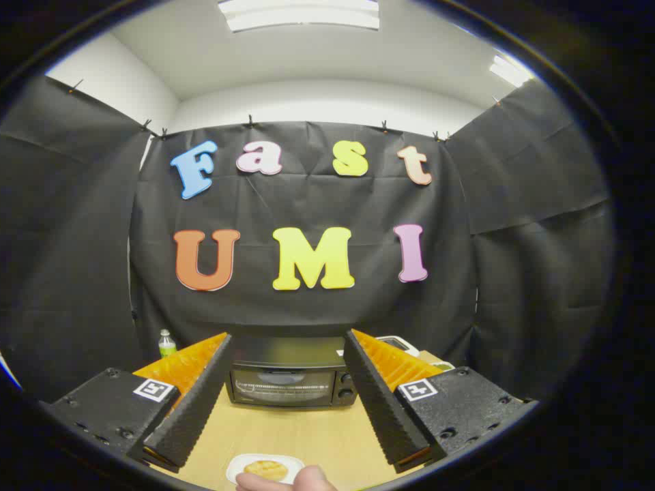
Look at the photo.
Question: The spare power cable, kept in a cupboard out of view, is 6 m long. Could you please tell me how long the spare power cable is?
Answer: The spare power cable is 6 m long.

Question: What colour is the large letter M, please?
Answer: Yellow

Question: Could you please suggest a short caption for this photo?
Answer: Gripper facing an oven and colourful letters

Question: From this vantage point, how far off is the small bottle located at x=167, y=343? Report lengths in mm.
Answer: 501

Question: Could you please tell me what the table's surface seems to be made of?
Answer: Light wood

